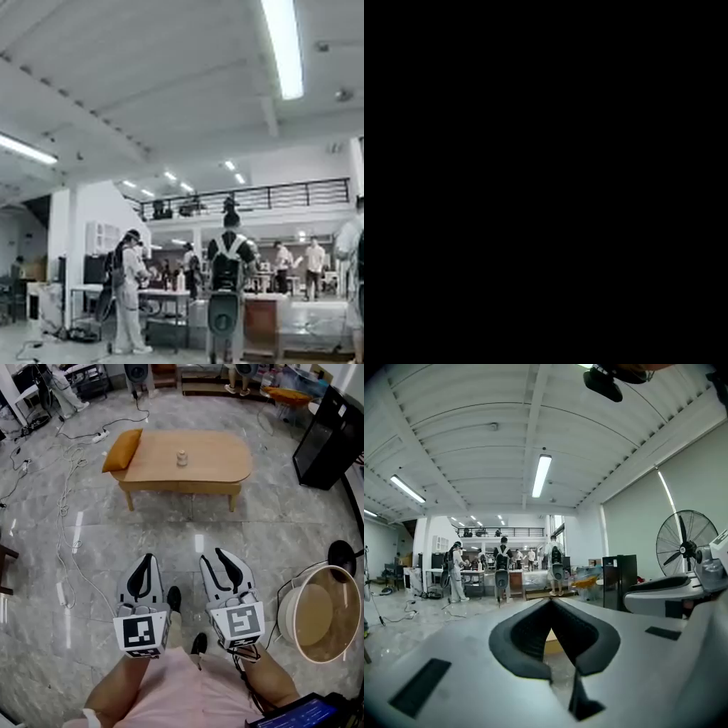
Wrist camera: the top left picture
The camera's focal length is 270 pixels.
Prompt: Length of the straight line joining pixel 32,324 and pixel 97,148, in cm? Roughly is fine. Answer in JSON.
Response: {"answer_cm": 287}

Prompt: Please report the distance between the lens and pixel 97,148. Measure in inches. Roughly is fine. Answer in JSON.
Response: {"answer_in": 145}

